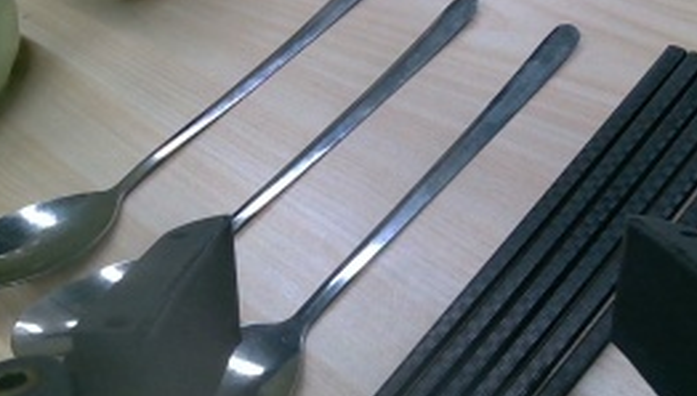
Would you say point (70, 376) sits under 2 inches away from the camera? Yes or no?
No

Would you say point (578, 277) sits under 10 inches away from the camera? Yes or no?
Yes

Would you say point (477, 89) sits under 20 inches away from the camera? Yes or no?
Yes

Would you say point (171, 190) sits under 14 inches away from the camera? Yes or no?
Yes

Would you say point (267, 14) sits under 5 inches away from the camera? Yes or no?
No

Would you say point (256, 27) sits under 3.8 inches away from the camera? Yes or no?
No

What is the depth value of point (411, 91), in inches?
7.7

